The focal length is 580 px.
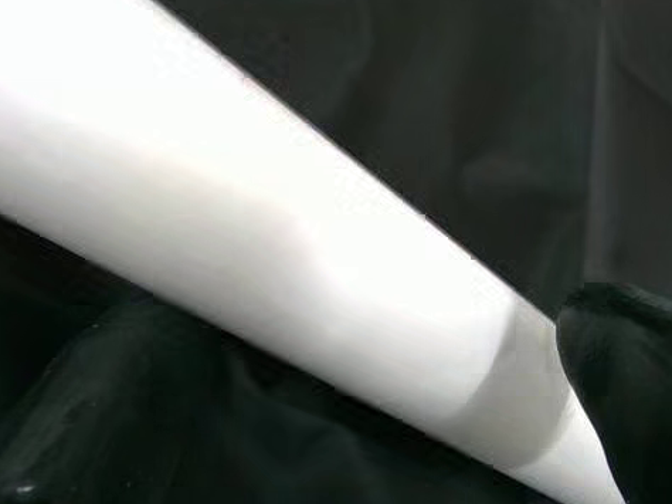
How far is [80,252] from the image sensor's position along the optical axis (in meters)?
0.078

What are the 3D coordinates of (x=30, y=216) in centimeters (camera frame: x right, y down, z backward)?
(-3.8, -0.4, -7.3)

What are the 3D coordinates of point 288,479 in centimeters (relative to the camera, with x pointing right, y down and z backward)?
(-0.9, 4.2, -10.5)

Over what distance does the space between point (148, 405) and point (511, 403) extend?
6.3 centimetres

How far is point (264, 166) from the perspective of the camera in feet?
0.247

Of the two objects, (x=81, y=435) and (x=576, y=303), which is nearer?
(x=81, y=435)

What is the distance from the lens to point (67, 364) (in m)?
0.066

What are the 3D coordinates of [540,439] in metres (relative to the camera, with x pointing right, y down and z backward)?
(0.038, 0.035, -0.105)

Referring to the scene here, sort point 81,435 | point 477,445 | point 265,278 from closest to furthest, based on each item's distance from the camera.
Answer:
point 81,435 → point 265,278 → point 477,445

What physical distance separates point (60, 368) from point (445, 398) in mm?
60

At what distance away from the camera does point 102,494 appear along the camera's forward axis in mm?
59

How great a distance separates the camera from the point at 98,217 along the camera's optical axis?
0.236 feet

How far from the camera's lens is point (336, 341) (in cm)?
8.7

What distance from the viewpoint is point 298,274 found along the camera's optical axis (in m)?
0.080

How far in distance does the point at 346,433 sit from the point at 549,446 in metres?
0.039

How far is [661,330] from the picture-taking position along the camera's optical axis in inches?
2.87

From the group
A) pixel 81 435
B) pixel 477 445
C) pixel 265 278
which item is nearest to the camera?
pixel 81 435

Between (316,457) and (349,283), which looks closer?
(349,283)

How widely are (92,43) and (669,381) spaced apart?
0.253ft

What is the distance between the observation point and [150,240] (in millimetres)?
74

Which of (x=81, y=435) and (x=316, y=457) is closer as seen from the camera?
(x=81, y=435)
